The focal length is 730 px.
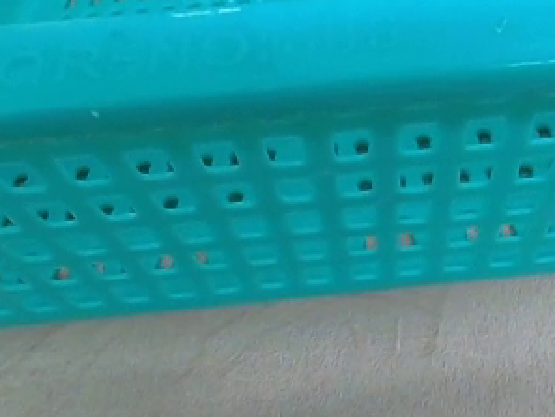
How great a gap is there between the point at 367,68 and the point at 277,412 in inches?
4.23

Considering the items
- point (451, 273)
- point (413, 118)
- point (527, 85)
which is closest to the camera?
point (527, 85)

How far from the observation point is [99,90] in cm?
8.5

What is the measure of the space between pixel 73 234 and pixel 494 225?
0.08m

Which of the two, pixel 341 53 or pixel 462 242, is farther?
pixel 462 242

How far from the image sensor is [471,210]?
13.8 cm

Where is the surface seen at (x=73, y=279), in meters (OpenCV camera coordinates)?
(-0.043, 0.015, 0.162)

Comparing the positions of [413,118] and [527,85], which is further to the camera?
[413,118]

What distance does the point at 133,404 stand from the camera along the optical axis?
0.18 meters

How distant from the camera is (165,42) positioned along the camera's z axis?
86 millimetres

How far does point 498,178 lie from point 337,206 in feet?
0.10

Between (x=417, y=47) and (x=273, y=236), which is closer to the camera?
(x=417, y=47)

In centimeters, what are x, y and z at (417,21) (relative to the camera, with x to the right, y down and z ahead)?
(1.6, -2.1, 8.2)

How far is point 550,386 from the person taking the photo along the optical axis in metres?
0.16

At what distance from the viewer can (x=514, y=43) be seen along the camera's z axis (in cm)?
8.0

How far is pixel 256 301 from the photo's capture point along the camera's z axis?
187 mm

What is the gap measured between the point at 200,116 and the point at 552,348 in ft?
0.39

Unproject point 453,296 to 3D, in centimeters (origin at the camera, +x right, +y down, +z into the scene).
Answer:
(4.4, 2.2, 18.0)

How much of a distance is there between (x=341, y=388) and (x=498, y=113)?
0.09m

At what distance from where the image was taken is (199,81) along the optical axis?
8.4 centimetres

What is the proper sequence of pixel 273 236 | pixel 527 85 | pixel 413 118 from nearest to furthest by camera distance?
pixel 527 85 → pixel 413 118 → pixel 273 236

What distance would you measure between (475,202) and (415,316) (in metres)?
0.05

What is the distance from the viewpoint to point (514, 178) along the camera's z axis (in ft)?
0.41
